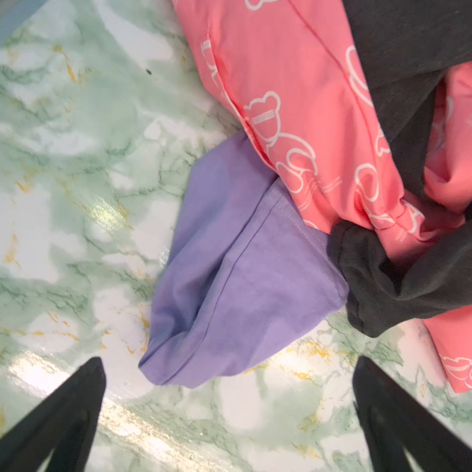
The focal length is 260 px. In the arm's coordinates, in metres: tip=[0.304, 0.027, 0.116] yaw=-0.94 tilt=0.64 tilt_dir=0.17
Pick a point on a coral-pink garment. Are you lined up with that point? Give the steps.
Coral-pink garment: pixel (275, 54)
Going straight down, the gripper lands at: (181, 312)
Gap right in the picture ≈ 0.044 m
Gap up in the picture ≈ 0.147 m
Picture right, in the arm's axes = (cos(yaw), sin(yaw)) = (cos(-0.94), sin(-0.94)) = (0.590, -0.808)
Picture up, in the arm's axes = (-sin(yaw), cos(yaw)) = (0.808, 0.590)
Move = gap right * picture right + gap up * picture up = 0.044 * (0.590, -0.808) + 0.147 * (0.808, 0.590) = (0.145, 0.051) m
Target = tip + move = (0.304, 0.027) + (0.145, 0.051) = (0.449, 0.078) m
Distance to move = sqrt(0.145^2 + 0.051^2) = 0.154 m
Lined up (within 0.02 m)? 0.154 >= 0.02, so no
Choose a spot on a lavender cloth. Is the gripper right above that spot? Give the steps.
Lavender cloth: pixel (251, 284)
Going straight down, the gripper lands at: (181, 312)
Gap right in the picture ≈ 0.053 m
Gap up in the picture ≈ 0.017 m
Picture right, in the arm's axes = (cos(yaw), sin(yaw)) = (cos(-0.94), sin(-0.94)) = (0.590, -0.808)
Picture up, in the arm's axes = (-sin(yaw), cos(yaw)) = (0.808, 0.590)
Move = gap right * picture right + gap up * picture up = 0.053 * (0.590, -0.808) + 0.017 * (0.808, 0.590) = (0.045, -0.033) m
Target = tip + move = (0.304, 0.027) + (0.045, -0.033) = (0.349, -0.006) m
Distance to move = sqrt(0.045^2 + (-0.033)^2) = 0.056 m
Lined up (within 0.02 m)? 0.056 >= 0.02, so no
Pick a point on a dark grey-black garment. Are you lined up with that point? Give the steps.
Dark grey-black garment: pixel (456, 277)
Going straight down, the gripper lands at: (181, 312)
Gap right in the picture ≈ 0.152 m
Gap up in the picture ≈ 0.024 m
Picture right, in the arm's axes = (cos(yaw), sin(yaw)) = (cos(-0.94), sin(-0.94)) = (0.590, -0.808)
Picture up, in the arm's axes = (-sin(yaw), cos(yaw)) = (0.808, 0.590)
Move = gap right * picture right + gap up * picture up = 0.152 * (0.590, -0.808) + 0.024 * (0.808, 0.590) = (0.109, -0.109) m
Target = tip + move = (0.304, 0.027) + (0.109, -0.109) = (0.413, -0.082) m
Distance to move = sqrt(0.109^2 + (-0.109)^2) = 0.154 m
Lined up (within 0.02 m)? 0.154 >= 0.02, so no
